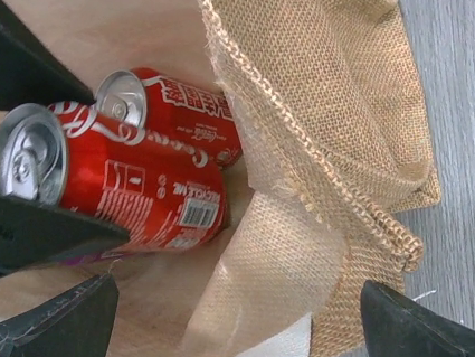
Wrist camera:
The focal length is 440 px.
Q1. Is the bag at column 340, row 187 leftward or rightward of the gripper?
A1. Right

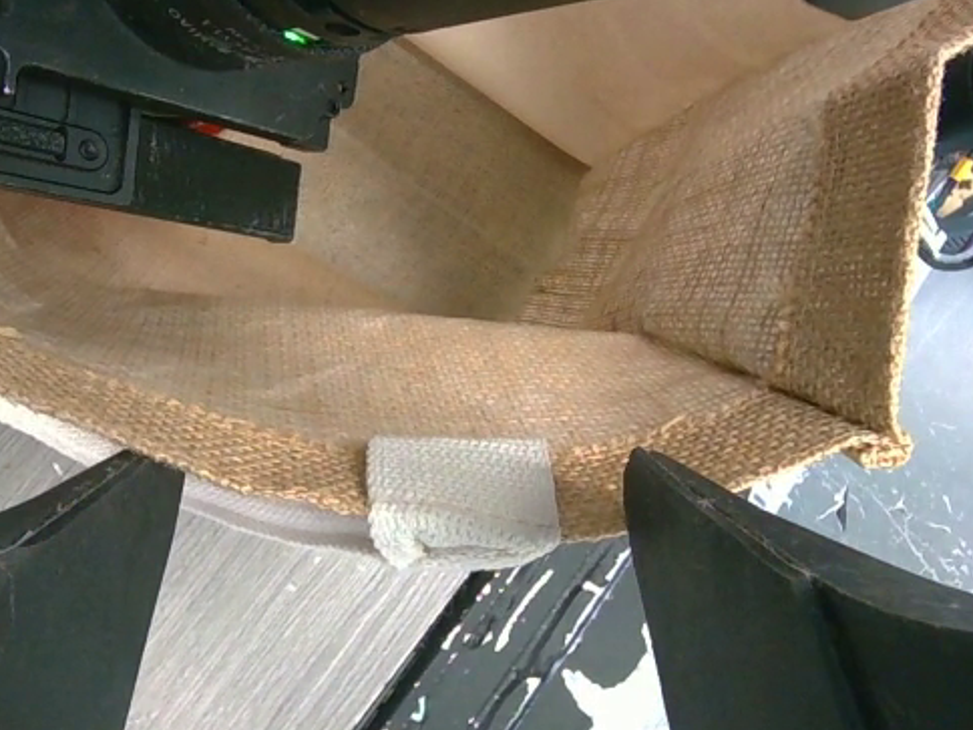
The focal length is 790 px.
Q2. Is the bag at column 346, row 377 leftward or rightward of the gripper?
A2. Left

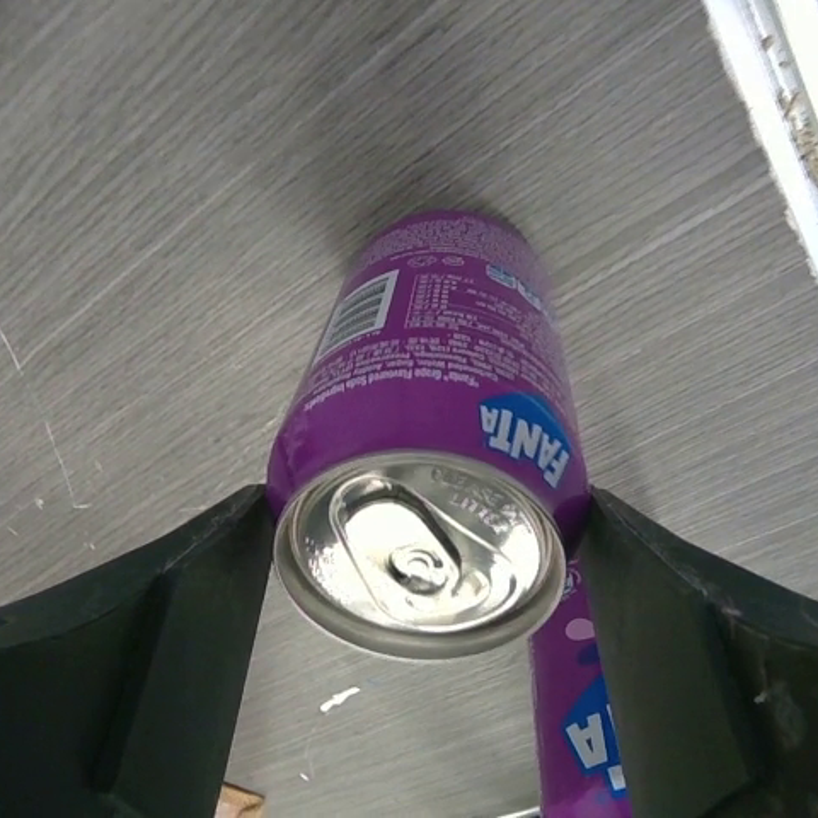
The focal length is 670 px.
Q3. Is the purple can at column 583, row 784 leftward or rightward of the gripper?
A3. Right

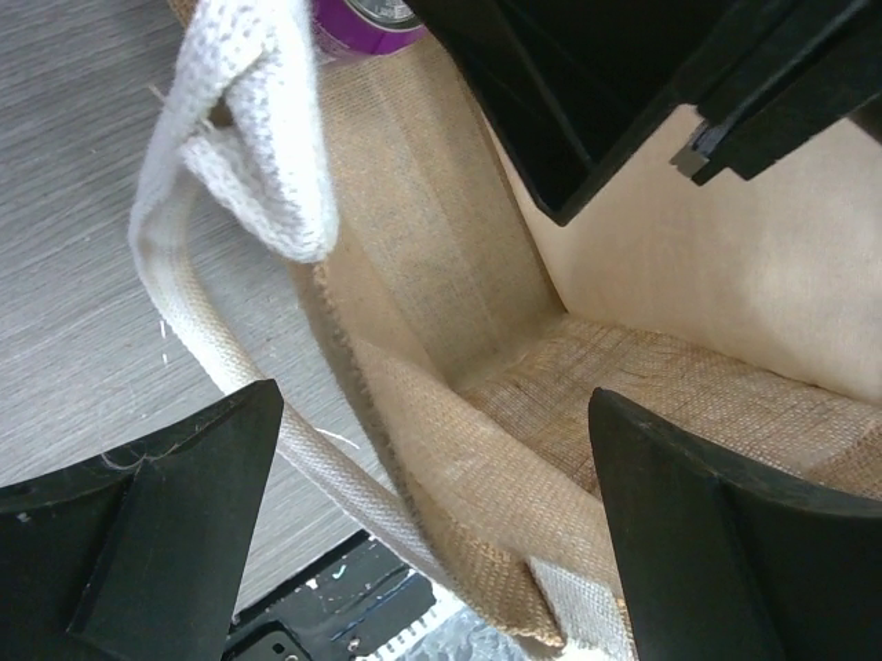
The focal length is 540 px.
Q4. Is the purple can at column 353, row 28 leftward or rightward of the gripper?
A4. Left

